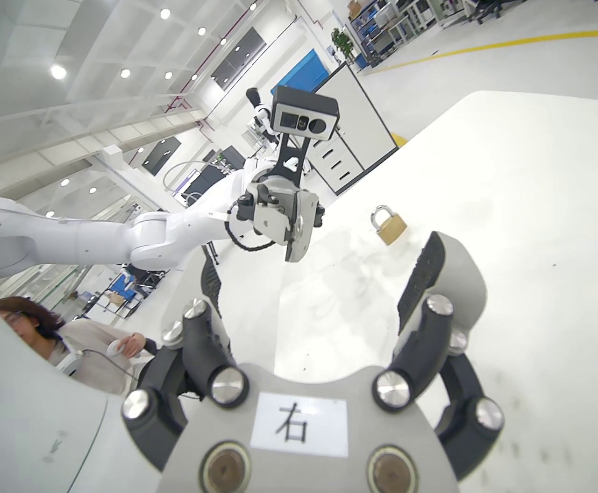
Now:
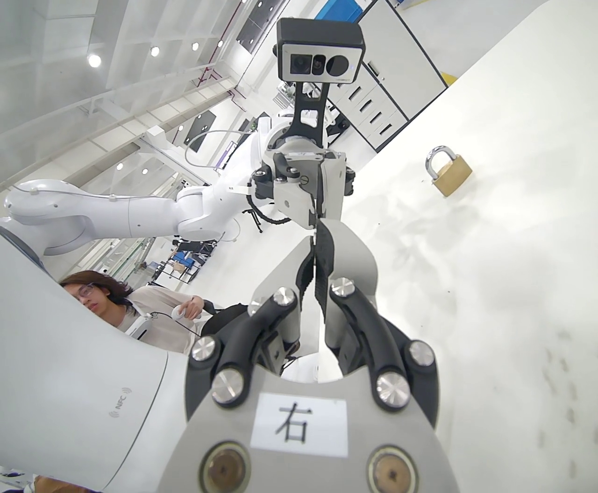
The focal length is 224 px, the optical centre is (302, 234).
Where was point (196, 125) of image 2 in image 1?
[158, 149]
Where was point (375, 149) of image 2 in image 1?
[335, 192]
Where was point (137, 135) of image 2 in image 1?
[90, 152]
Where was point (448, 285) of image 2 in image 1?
[388, 321]
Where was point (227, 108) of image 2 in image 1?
[193, 137]
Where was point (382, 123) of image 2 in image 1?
[341, 170]
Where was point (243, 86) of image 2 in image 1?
[212, 118]
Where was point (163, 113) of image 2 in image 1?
[124, 133]
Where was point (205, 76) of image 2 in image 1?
[175, 104]
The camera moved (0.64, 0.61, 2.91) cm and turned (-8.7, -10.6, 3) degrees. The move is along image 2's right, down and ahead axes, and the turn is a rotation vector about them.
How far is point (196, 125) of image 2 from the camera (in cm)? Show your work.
Match in image 1: (158, 149)
Lens distortion: too large to triangulate
Estimated depth ≈ 542.1 cm
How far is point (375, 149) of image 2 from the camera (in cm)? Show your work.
Match in image 1: (335, 192)
Lens distortion: small
Without the rotation = (335, 192) rotated by (8.7, 10.6, -3) degrees = (378, 149)
Parallax in x = 378 - 375 = 3 px, too small to triangulate
Estimated depth ≈ 227.0 cm
